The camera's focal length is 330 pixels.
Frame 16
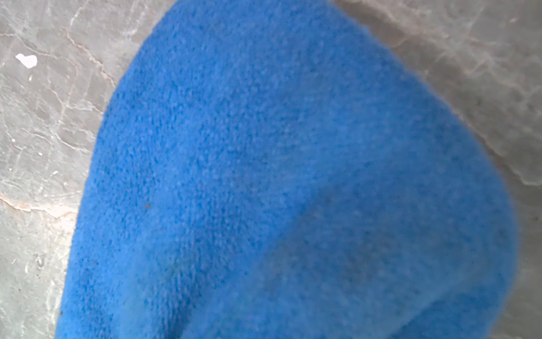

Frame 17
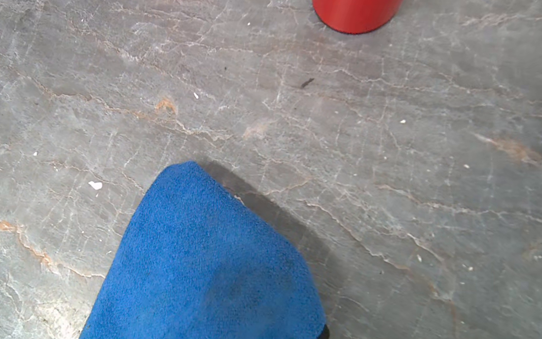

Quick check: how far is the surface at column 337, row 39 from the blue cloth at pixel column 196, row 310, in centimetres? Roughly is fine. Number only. 22
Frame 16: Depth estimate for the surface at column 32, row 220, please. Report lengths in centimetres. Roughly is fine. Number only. 13
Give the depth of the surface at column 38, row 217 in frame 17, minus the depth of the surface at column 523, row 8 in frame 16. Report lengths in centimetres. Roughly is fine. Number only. 9
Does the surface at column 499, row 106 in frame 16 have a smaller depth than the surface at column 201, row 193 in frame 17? Yes
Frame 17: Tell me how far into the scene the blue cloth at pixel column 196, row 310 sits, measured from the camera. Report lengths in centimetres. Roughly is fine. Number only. 18
